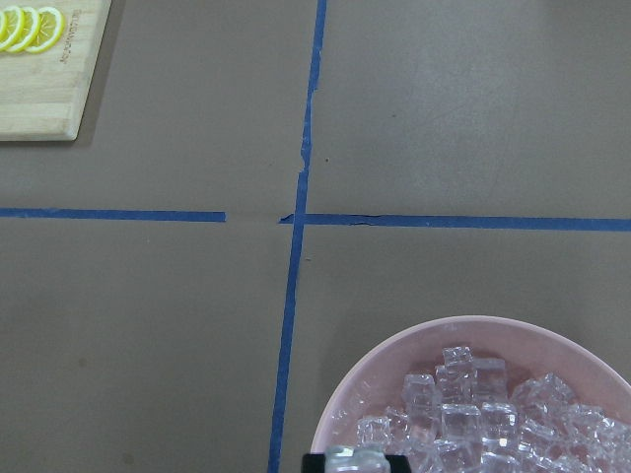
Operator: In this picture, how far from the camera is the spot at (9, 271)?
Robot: Estimated at 467 mm.
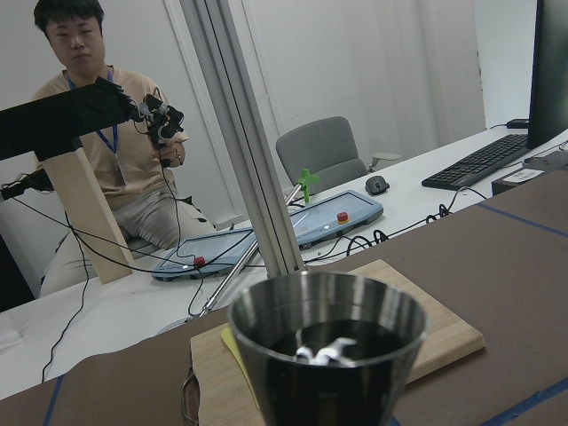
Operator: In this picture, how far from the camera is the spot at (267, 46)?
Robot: Estimated at 2470 mm.
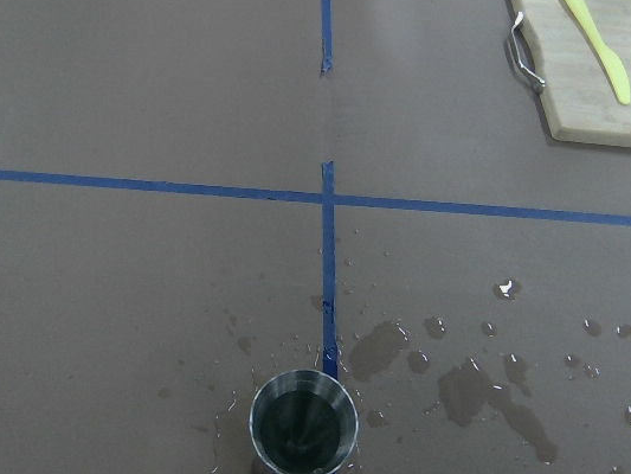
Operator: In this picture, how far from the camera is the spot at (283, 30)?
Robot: Estimated at 562 mm.
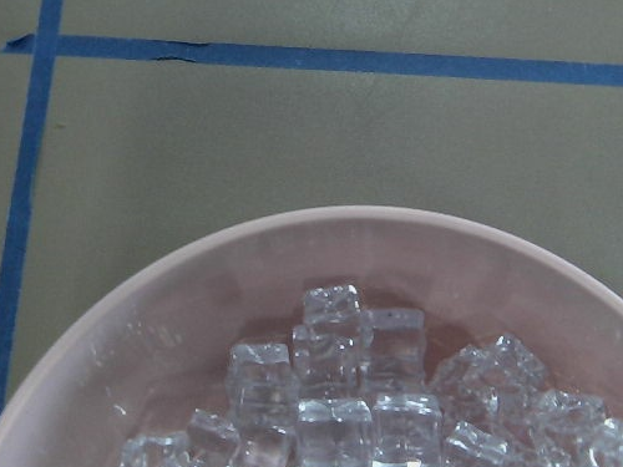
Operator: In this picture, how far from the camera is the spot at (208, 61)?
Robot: Estimated at 263 mm.
